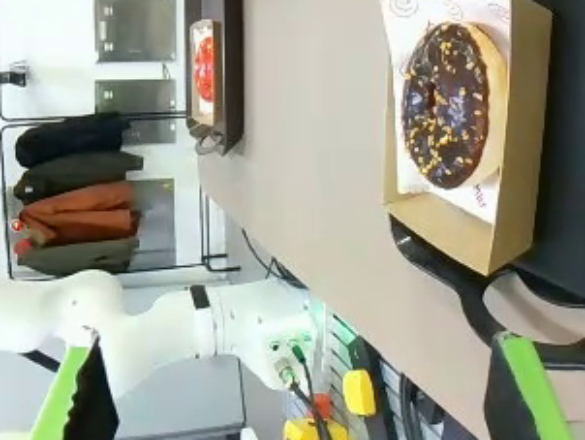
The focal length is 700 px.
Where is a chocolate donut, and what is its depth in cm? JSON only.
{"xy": [456, 95], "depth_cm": 36.8}
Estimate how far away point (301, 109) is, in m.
0.713
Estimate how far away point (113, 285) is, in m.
1.085
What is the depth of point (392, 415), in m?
0.864
